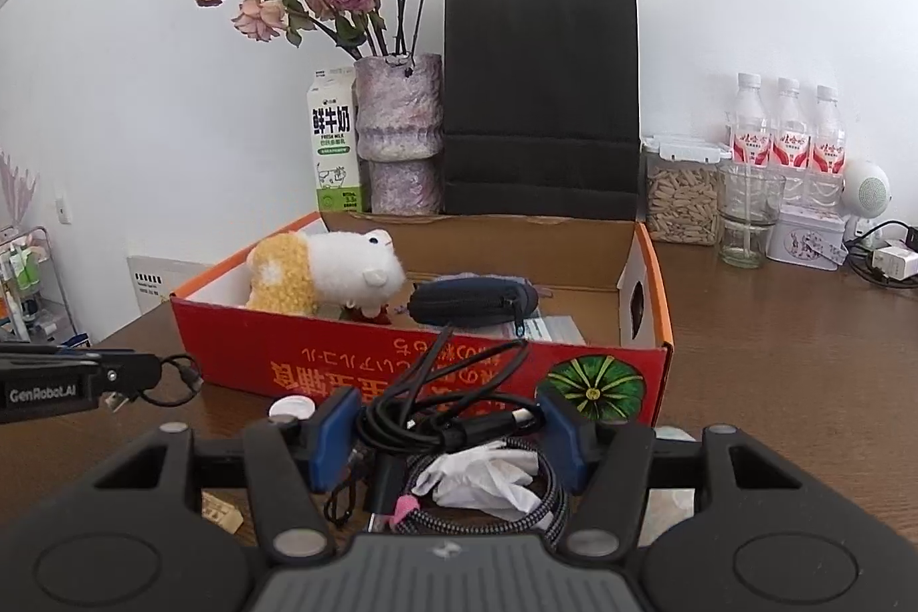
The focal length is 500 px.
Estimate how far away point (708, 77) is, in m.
0.581
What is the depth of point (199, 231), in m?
1.030
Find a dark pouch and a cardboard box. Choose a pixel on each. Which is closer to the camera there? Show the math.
Dark pouch: at (468, 301), depth ≈ 29.4 cm
Cardboard box: at (598, 271), depth ≈ 45.7 cm
Comparison: 29.4 < 45.7
Answer: dark pouch
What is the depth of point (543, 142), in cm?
60.0
